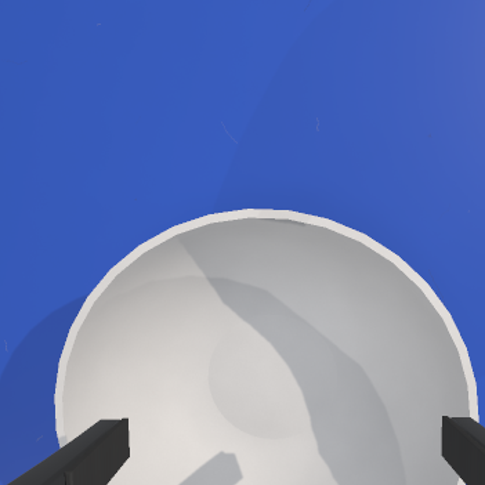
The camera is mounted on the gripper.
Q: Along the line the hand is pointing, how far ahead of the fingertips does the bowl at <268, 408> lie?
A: roughly 94mm
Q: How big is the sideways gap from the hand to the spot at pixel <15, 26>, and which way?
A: left 120mm
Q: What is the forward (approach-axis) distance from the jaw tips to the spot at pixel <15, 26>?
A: roughly 88mm
